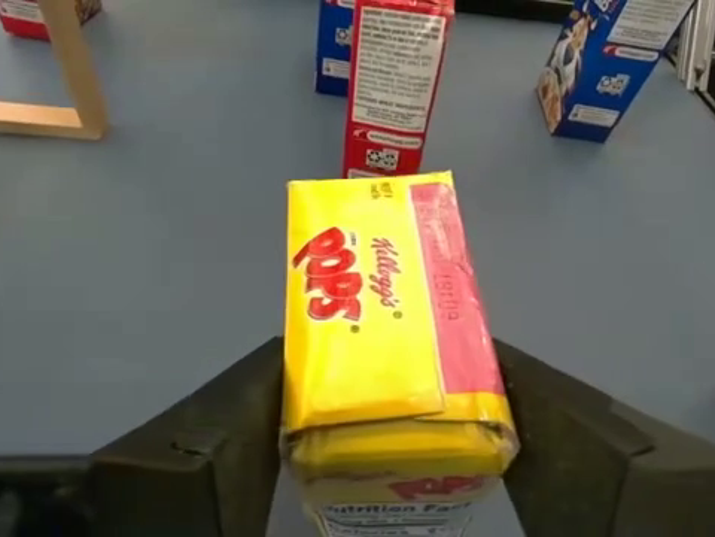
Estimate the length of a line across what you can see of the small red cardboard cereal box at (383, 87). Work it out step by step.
Actual size ≈ 3.9 cm
Endpoints: (350, 85), (435, 91)
Size in the image = √((435 - 350)² + (91 - 85)²) = 85 px
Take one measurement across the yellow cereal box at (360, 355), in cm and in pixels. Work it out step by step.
Actual size ≈ 3.8 cm
Endpoints: (285, 355), (493, 355)
Size in the image = 493 - 285 = 208 px
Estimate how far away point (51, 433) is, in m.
0.19
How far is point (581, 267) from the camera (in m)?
0.28
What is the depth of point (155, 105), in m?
0.33
